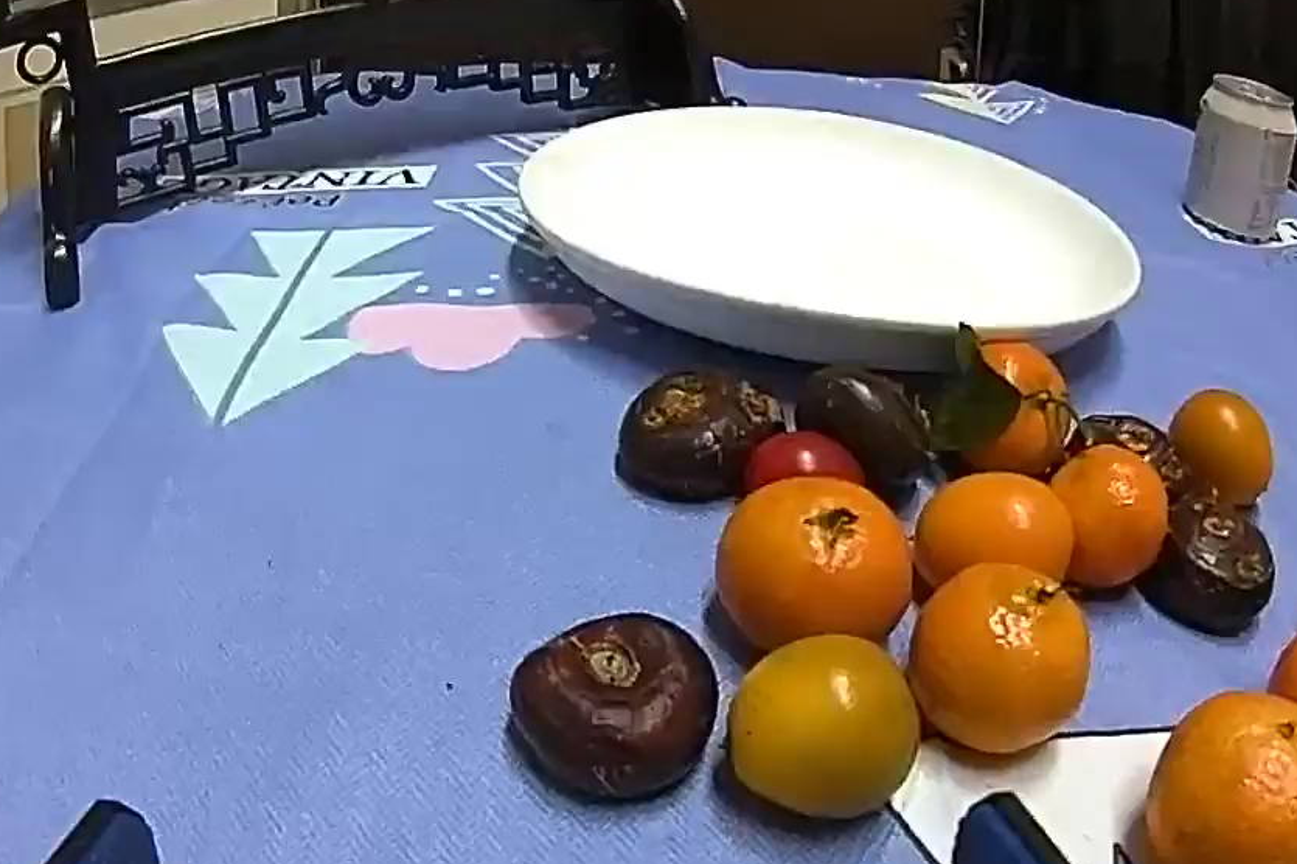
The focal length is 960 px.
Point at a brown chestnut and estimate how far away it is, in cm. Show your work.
Location: (853, 406)
Endpoints: (811, 375), (924, 466)
Apparent span = √((924 − 811)² + (466 − 375)²) = 145 px
Actual span ≈ 3.9 cm
Depth = focal length × actual span / apparent span = 960 × 3.9 / 145 = 25.8 cm
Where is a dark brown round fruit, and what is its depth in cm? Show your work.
Location: (612, 700)
Endpoints: (510, 706), (716, 706)
Apparent span = 716 − 510 = 206 px
Actual span ≈ 4.1 cm
Depth = focal length × actual span / apparent span = 960 × 4.1 / 206 = 19.1 cm
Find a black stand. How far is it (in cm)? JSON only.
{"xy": [586, 41], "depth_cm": 51.5}
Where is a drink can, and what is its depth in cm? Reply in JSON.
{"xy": [1251, 125], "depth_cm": 39.9}
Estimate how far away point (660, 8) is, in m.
0.50
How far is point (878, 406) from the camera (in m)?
0.24
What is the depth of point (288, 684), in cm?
21.3
